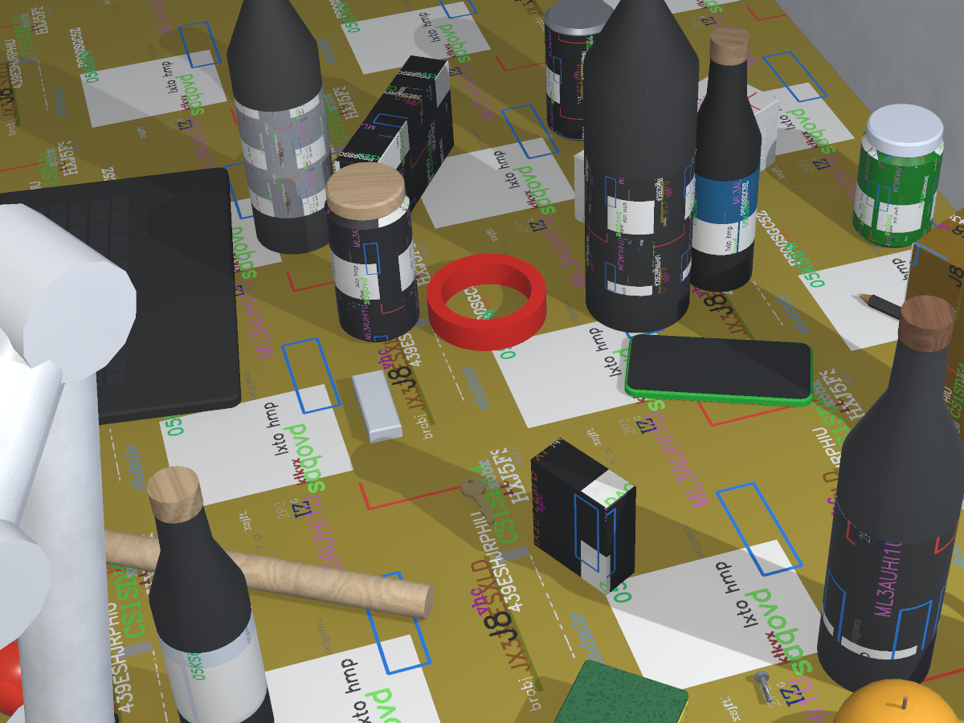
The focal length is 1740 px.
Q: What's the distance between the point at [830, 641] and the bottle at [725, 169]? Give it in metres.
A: About 0.42 metres apart.
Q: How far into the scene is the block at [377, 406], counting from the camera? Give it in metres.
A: Estimated at 1.37 metres.
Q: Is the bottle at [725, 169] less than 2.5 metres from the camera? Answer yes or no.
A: Yes
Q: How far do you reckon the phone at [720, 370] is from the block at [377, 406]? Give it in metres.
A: About 0.28 metres apart.
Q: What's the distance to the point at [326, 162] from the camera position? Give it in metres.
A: About 1.51 metres from the camera.
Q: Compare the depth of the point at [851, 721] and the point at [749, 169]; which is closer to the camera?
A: The nearer one is the point at [851, 721].
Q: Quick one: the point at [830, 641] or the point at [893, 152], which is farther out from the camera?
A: That would be the point at [893, 152].
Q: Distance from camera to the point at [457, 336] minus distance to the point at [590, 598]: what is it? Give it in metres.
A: It's 0.20 metres deeper.
